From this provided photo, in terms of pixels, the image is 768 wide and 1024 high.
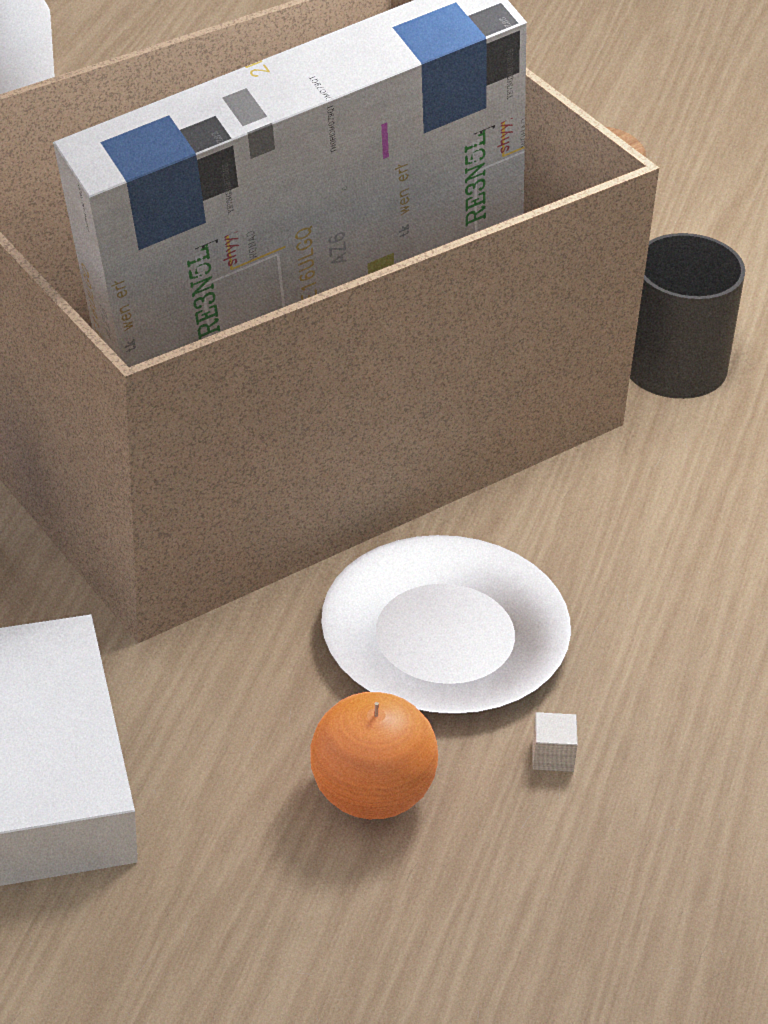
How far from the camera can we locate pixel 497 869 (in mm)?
1356

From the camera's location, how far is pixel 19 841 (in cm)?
131.1

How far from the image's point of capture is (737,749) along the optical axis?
4.700 feet

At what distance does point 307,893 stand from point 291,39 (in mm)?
644

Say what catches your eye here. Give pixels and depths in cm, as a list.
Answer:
- plate (446, 623): 149.8 cm
- cube (554, 742): 139.7 cm

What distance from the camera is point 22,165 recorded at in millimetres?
1581

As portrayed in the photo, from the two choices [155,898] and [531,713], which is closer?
[155,898]

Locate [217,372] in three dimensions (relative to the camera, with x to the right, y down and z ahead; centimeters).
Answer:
(-9.9, -8.3, 137.5)

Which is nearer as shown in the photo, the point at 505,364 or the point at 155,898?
the point at 155,898

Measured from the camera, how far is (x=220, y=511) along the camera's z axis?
1.451m

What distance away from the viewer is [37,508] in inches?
60.88

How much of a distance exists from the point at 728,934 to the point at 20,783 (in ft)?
1.361

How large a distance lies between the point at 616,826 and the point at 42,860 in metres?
0.339

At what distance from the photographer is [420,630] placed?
149.2 cm

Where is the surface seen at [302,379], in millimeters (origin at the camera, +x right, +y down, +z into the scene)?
(-50, -81, 1423)

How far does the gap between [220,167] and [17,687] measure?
0.331 metres

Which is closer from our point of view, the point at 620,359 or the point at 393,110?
the point at 393,110

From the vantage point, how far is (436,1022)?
127.6 cm
